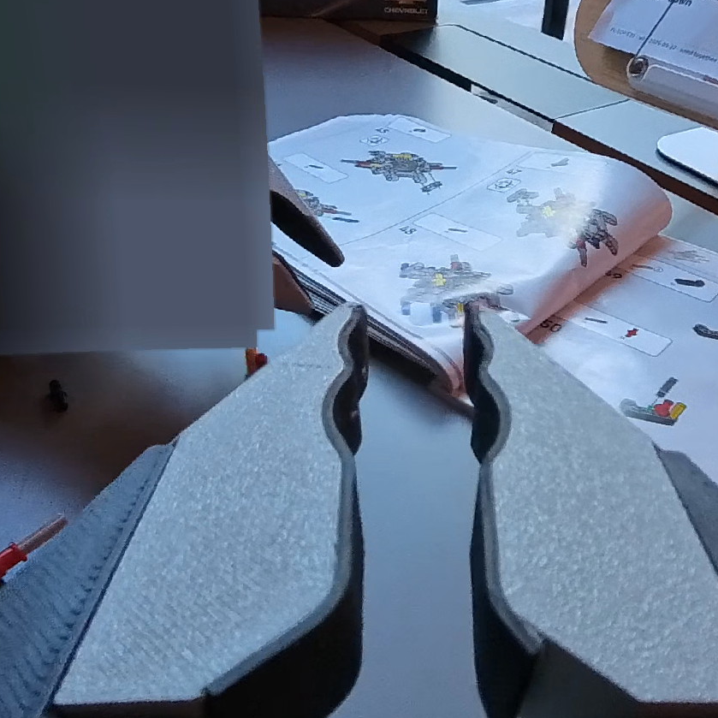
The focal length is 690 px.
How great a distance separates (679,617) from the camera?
0.07 metres

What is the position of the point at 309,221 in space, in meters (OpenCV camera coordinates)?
(-0.018, -0.057, 0.290)

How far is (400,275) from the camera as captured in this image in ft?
1.13

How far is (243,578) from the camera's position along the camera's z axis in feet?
0.25

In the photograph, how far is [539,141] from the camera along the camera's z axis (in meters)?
0.51

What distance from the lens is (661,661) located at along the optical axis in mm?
64

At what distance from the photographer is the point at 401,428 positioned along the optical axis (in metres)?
0.28

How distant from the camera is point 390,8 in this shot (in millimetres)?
740

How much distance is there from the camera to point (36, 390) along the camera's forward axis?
0.30 m

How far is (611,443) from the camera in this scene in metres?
0.09
